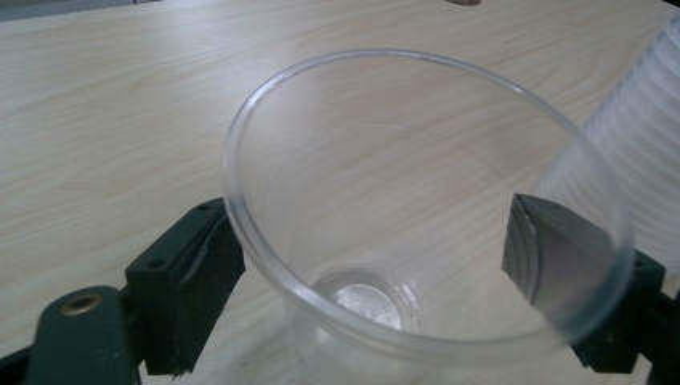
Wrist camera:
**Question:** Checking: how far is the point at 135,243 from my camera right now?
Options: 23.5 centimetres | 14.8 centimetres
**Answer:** 14.8 centimetres

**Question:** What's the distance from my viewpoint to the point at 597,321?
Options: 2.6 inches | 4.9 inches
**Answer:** 2.6 inches

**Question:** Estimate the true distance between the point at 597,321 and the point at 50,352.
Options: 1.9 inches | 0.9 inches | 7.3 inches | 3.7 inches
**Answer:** 3.7 inches

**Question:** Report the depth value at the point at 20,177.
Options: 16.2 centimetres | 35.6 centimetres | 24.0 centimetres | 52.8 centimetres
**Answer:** 16.2 centimetres

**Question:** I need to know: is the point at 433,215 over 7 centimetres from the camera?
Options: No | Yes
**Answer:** Yes

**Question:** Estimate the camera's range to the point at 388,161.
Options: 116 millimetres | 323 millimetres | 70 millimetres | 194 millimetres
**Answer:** 194 millimetres

